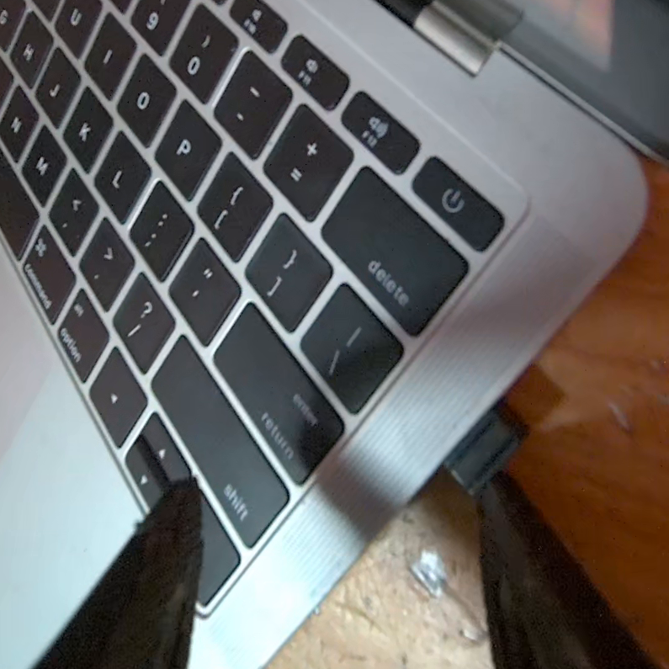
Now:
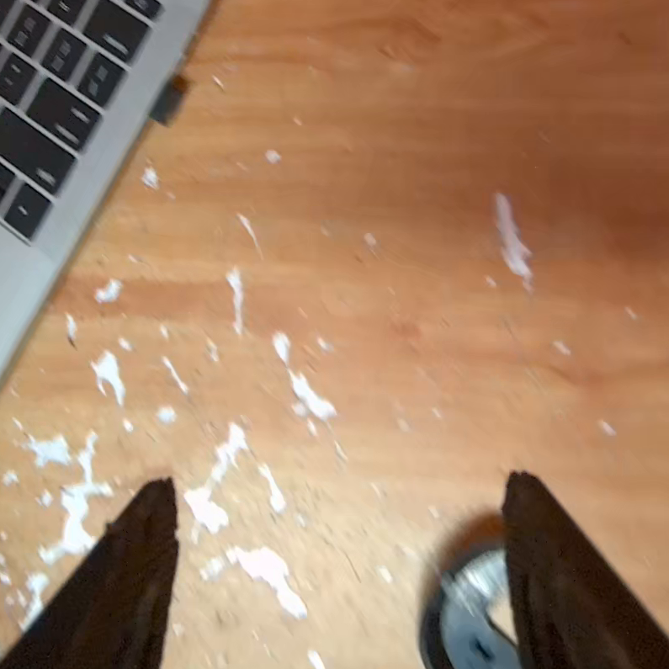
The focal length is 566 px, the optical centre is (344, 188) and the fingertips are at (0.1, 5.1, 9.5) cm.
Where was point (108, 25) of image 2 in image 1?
[376, 237]
